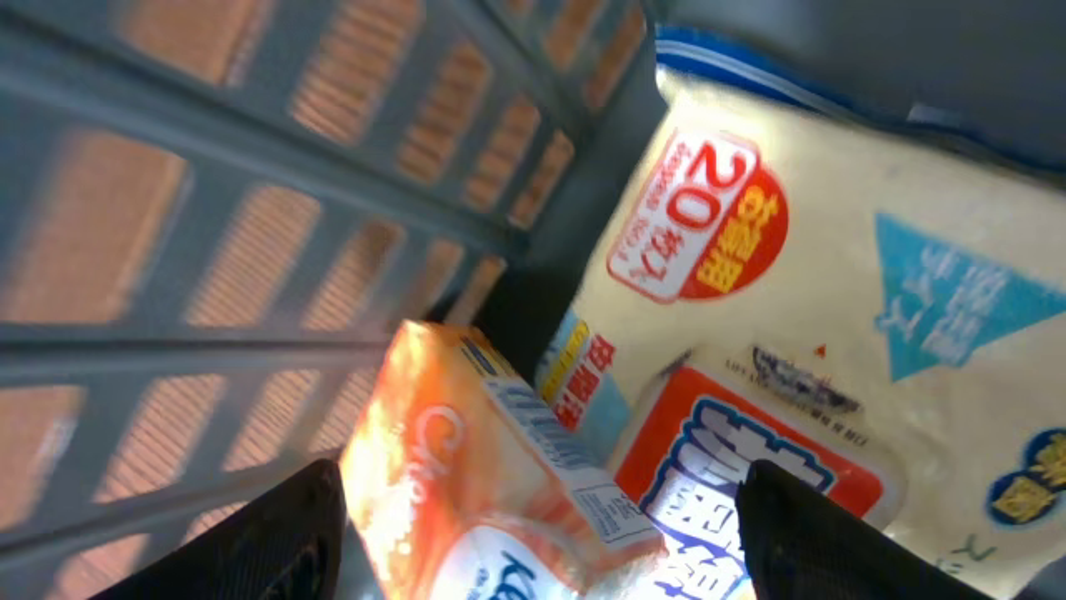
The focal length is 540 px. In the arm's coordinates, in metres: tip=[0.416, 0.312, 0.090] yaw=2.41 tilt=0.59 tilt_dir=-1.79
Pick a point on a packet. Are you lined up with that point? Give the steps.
Packet: at (490, 515)
Where the gripper would land: (536, 487)
Gap right in the image ≈ -0.008 m
Gap up in the image ≈ -0.006 m
Image right, in the arm's axes = (cos(yaw), sin(yaw)) = (cos(2.41), sin(2.41)) = (-0.744, 0.668)
Image up, in the arm's axes = (-sin(yaw), cos(yaw)) = (-0.668, -0.744)
Move = gap right × image right + gap up × image up = -0.008 × (-0.744, 0.668) + (-0.006) × (-0.668, -0.744) = (0.010, -0.001) m
Goal = tip + move = (0.416, 0.312) + (0.010, -0.001) = (0.426, 0.311) m
Length of the move = √(0.010² + (-0.001)²) = 0.010 m
Lined up (within 0.02 m)? 0.010 < 0.02, so yes
